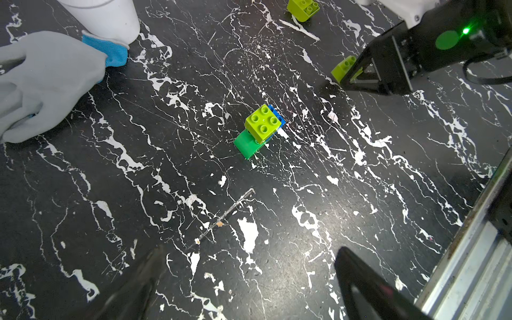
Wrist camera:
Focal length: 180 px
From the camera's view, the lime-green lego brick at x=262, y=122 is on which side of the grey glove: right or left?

right

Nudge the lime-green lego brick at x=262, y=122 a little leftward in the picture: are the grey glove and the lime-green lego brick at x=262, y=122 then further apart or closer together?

closer together

